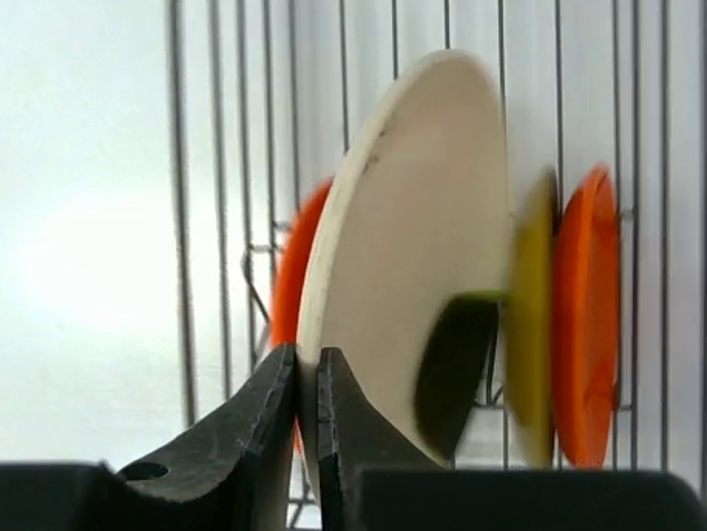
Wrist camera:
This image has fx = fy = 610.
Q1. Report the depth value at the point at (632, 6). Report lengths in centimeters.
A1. 35.7 centimetres

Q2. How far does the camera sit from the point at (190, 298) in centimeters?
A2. 39.6 centimetres

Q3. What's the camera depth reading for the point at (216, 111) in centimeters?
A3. 39.0 centimetres

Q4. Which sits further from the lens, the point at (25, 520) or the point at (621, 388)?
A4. The point at (621, 388)

